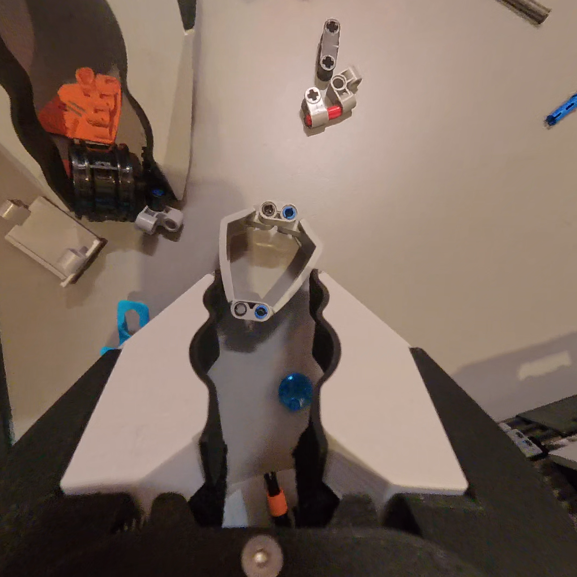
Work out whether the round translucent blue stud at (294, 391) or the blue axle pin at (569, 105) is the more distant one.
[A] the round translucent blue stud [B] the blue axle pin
[B]
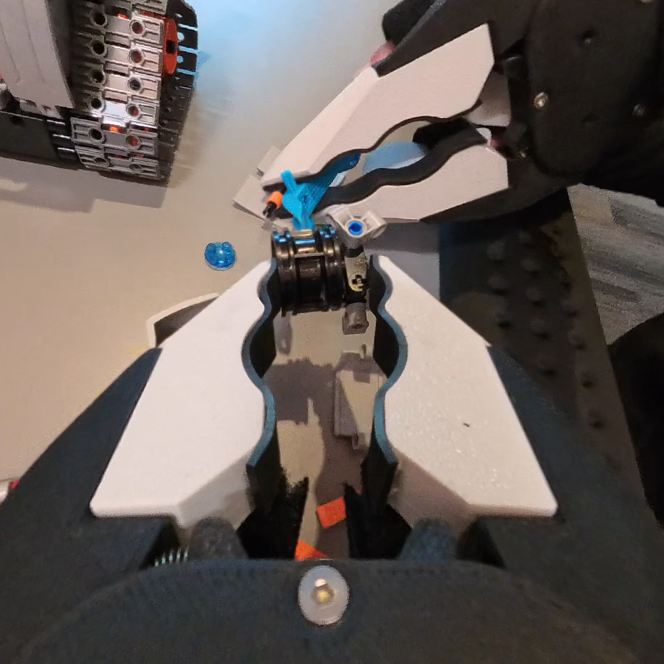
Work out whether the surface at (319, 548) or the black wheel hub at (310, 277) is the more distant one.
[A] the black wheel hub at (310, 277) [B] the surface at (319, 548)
[B]
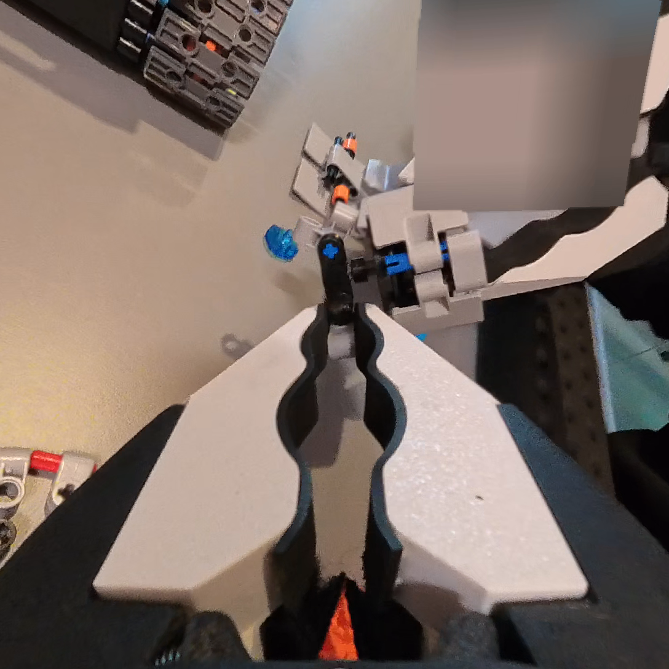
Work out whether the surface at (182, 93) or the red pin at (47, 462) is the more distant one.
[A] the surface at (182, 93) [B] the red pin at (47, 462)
[A]
